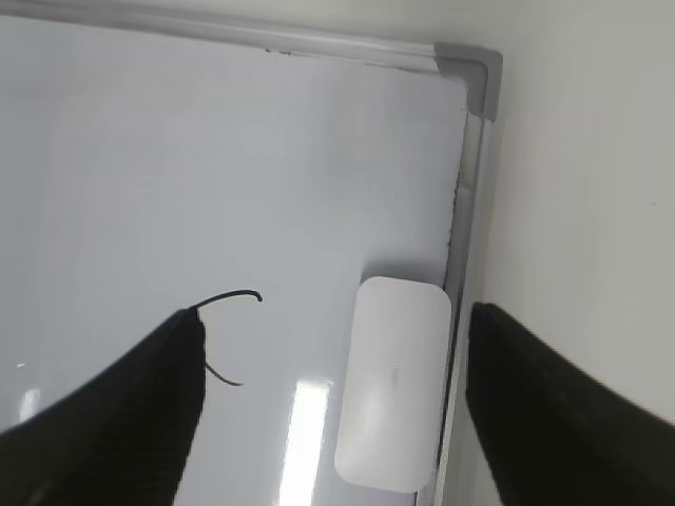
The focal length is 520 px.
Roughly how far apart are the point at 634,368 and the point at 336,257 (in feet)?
0.70

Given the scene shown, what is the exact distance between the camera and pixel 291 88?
1.230ft

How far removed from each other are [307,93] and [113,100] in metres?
0.14

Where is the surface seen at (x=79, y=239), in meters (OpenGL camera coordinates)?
(-0.190, -0.005, -0.380)

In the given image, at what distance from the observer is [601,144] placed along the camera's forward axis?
361 millimetres

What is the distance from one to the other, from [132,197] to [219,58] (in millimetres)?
120

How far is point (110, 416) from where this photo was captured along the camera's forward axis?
0.249 feet

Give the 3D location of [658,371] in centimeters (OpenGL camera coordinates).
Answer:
(21.4, -9.3, -35.0)

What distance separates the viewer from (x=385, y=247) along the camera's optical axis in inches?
14.35

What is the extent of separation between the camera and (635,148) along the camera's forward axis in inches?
14.15

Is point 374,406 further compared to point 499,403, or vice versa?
point 374,406

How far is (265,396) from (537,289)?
20.4 cm

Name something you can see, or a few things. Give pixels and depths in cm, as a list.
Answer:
- eraser (396, 378): 35.9 cm
- grey corner cap (474, 75): 36.6 cm

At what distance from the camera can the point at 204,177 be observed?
37.6 cm

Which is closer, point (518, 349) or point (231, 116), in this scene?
point (518, 349)

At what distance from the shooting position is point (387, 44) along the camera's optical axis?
371 mm

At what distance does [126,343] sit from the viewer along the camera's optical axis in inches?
14.70
